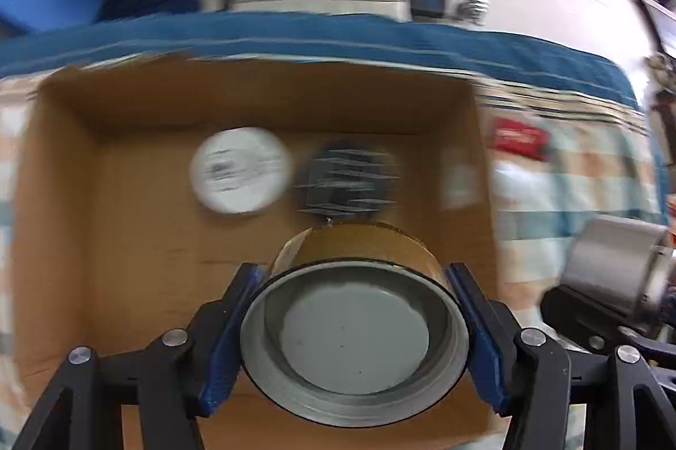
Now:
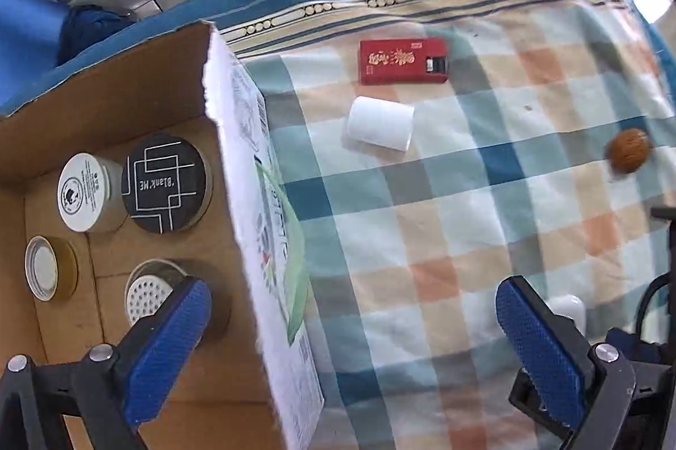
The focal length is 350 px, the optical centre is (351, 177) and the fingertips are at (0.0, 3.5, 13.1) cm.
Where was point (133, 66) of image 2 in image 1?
[393, 81]
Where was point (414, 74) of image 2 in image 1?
[527, 151]
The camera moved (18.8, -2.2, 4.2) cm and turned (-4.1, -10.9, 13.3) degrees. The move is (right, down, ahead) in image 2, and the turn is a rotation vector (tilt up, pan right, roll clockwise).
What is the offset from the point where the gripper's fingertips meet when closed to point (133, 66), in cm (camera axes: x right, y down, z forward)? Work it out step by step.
Same point in image 1: (393, 81)
Lens distortion: too large to triangulate
Estimated depth ≈ 17.8 cm
Right of the camera ≈ -13.5 cm
Down from the camera ≈ -6.8 cm
Offset = (right, down, depth) - fingertips = (-13.5, -6.8, 17.8) - (0.0, 3.5, 13.1) = (-13.5, -10.3, 4.7) cm
Is that point where the fingertips would close? no
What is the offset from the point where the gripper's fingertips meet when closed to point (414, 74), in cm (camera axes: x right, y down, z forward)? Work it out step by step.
Same point in image 1: (527, 151)
Lens distortion: too large to triangulate
Estimated depth ≈ 25.4 cm
Right of the camera ≈ 4.8 cm
Down from the camera ≈ -7.8 cm
Offset = (right, down, depth) - fingertips = (4.8, -7.8, 25.4) - (0.0, 3.5, 13.1) = (4.8, -11.3, 12.3) cm
Is that point where the fingertips would close? no
